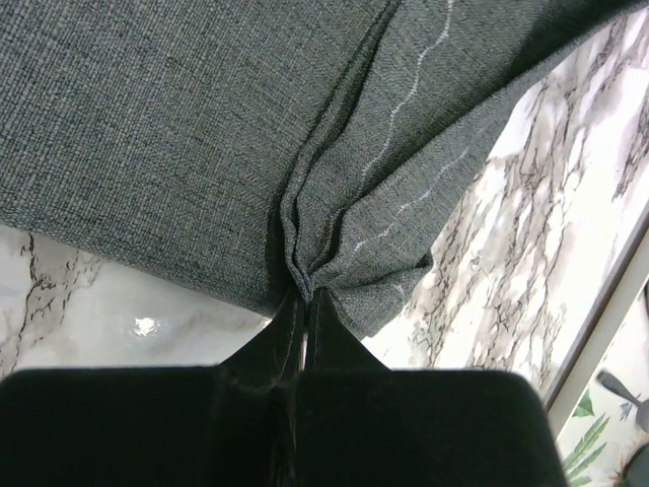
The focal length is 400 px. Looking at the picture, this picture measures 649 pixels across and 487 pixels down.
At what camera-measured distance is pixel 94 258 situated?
0.433 feet

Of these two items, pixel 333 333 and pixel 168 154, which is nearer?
pixel 333 333

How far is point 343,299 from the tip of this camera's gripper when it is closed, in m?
0.019

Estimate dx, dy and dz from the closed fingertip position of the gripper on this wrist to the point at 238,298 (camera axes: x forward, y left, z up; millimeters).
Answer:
(4, 28, -1)

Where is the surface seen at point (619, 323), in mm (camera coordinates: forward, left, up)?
(275, -204, -54)

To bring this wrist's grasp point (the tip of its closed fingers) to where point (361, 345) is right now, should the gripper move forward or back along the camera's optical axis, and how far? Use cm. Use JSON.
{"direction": "back", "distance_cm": 5.8}

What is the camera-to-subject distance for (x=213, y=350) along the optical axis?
0.163 metres

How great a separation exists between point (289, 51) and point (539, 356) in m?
0.261

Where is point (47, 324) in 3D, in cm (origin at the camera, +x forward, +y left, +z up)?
(13.2, 9.4, -2.6)

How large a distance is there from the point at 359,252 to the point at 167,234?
2.92 inches

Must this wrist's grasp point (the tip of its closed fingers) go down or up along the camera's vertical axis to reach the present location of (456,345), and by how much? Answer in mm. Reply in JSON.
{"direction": "down", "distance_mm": 39}

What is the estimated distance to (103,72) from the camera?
0.374 feet

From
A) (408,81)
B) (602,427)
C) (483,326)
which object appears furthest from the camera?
(602,427)

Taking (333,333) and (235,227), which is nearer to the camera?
(333,333)

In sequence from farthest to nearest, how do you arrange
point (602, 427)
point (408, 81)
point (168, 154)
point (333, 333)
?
point (602, 427) > point (408, 81) > point (168, 154) > point (333, 333)

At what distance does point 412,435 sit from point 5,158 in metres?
0.129

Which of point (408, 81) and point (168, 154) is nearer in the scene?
point (168, 154)

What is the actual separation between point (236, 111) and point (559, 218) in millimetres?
201

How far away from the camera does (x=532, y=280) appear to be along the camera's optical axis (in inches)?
9.66

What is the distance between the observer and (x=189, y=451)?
0.103 feet

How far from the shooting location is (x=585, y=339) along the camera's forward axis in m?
0.297

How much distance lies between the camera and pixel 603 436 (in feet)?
1.193

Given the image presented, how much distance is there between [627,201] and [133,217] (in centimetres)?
29.7

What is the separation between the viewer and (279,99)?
13.7 centimetres

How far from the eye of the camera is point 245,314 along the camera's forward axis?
0.164 m

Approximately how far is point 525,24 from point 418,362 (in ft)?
0.566

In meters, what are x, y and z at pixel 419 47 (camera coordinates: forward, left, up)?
(0.152, -0.035, 0.076)
